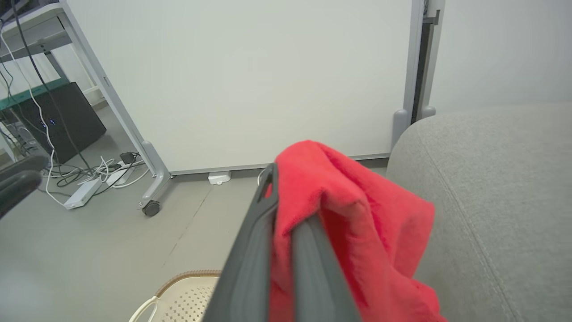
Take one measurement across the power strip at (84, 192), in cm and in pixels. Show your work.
Real size ≈ 20.2 cm
Opposite edges: (69, 209), (98, 178)
Size in the image = √((98 − 69)² + (209 − 178)²) = 42 px
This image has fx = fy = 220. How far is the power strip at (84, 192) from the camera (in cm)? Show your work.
Distance from the camera = focal length × real size / size in the image = 220 × 20.2 / 42 = 105.8 cm
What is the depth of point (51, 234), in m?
0.907
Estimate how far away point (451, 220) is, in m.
0.253
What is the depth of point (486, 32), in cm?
52.8
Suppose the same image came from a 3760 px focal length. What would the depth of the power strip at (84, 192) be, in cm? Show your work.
Distance from the camera = focal length × real size / size in the image = 3760 × 20.2 / 42 = 1808.4 cm
